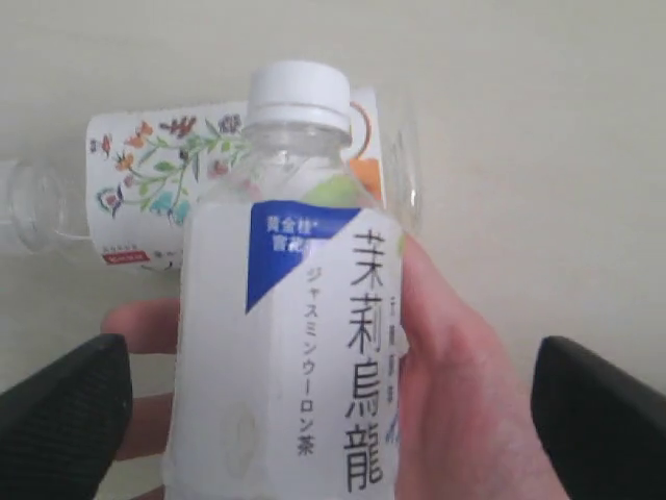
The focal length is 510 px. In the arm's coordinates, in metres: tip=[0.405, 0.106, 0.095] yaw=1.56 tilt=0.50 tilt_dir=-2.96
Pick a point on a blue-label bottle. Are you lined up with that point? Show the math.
Blue-label bottle: pixel (303, 314)
Going straight down, the gripper lands at: (338, 374)
Offset right in the image ≈ -0.006 m
Offset up in the image ≈ 0.015 m
Image right, in the arm's axes = (cos(yaw), sin(yaw)) = (cos(1.56), sin(1.56)) = (0.011, 1.000)
Image up, in the arm's axes = (-sin(yaw), cos(yaw)) = (-1.000, 0.011)
Move = offset right × image right + offset up × image up = -0.006 × (0.011, 1.000) + 0.015 × (-1.000, 0.011) = (-0.015, -0.006) m
Goal = tip + move = (0.405, 0.106) + (-0.015, -0.006) = (0.390, 0.100) m
Length of the move = √((-0.015)² + (-0.006)²) = 0.016 m
Lined up (within 0.02 m)? 0.016 < 0.02, so yes
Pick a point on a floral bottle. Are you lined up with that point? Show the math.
Floral bottle: pixel (157, 177)
Going straight down, the gripper lands at: (338, 374)
Offset right in the image ≈ -0.074 m
Offset up in the image ≈ 0.062 m
Image right, in the arm's axes = (cos(yaw), sin(yaw)) = (cos(1.56), sin(1.56)) = (0.011, 1.000)
Image up, in the arm's axes = (-sin(yaw), cos(yaw)) = (-1.000, 0.011)
Move = offset right × image right + offset up × image up = -0.074 × (0.011, 1.000) + 0.062 × (-1.000, 0.011) = (-0.063, -0.073) m
Goal = tip + move = (0.405, 0.106) + (-0.063, -0.073) = (0.342, 0.033) m
Length of the move = √((-0.063)² + (-0.073)²) = 0.096 m
Lined up (within 0.02 m)? 0.096 ≥ 0.02, so no
